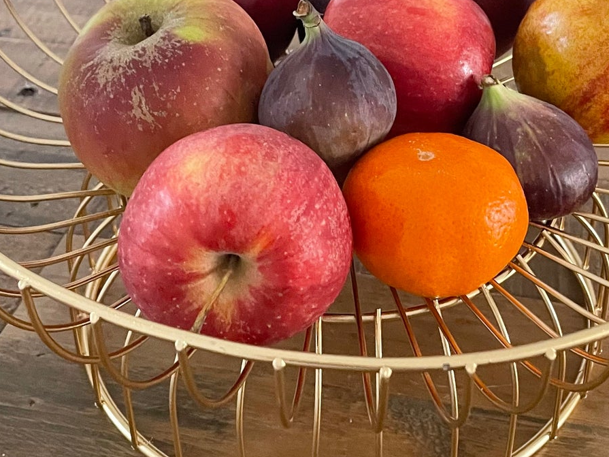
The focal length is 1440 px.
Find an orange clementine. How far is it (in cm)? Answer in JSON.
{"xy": [435, 214], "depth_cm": 45.8}
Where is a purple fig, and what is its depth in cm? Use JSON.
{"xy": [328, 94], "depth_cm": 47.4}
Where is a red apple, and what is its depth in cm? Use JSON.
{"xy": [236, 236], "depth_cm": 44.2}
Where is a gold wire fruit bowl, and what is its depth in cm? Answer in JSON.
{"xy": [374, 343], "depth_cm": 54.4}
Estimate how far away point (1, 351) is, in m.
0.536
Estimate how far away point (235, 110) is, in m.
0.504
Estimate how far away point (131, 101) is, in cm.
49.3
